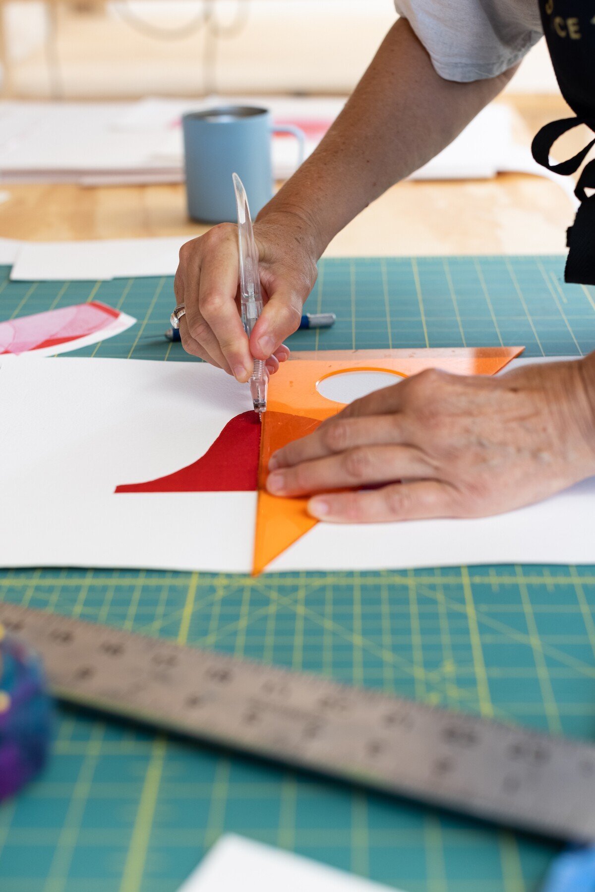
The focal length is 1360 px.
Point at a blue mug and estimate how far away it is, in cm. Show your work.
Position in the image: (227, 157)
Edge pixels: (199, 219), (255, 108)
Apparent span = sqrt((255 - 199)^2 + (219 - 108)^2) = 124 px
True span: about 10.7 cm
Depth = focal length * true span / apparent span = 1360 * 10.7 / 124 = 117.4 cm
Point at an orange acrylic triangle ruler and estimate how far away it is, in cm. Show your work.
Position in the image: (314, 408)
Edge pixels: (258, 489), (520, 347)
Apparent span = sqrt((520 - 258)^2 + (489 - 347)^2) = 298 px
True span: about 19.3 cm
Depth = focal length * true span / apparent span = 1360 * 19.3 / 298 = 88.1 cm
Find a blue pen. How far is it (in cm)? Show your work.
Position in the image: (304, 324)
Edge pixels: (165, 336), (334, 319)
Apparent span = sqrt((334 - 165)^2 + (336 - 319)^2) = 170 px
True span: about 12.5 cm
Depth = focal length * true span / apparent span = 1360 * 12.5 / 170 = 100.0 cm
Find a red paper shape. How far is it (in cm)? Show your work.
Position in the image: (216, 464)
Edge pixels: (116, 491), (259, 443)
Apparent span = sqrt((259 - 116)^2 + (491 - 443)^2) = 151 px
True span: about 9.1 cm
Depth = focal length * true span / apparent span = 1360 * 9.1 / 151 = 82.0 cm
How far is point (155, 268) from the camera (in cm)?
110.9
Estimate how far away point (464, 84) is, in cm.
103.5
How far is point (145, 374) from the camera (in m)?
0.929
